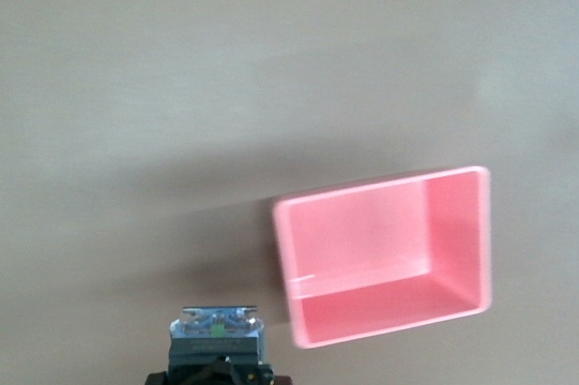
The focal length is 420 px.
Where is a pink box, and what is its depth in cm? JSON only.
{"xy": [383, 256], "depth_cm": 36.6}
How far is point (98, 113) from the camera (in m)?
0.32
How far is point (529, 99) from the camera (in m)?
0.35
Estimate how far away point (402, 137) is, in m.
0.34
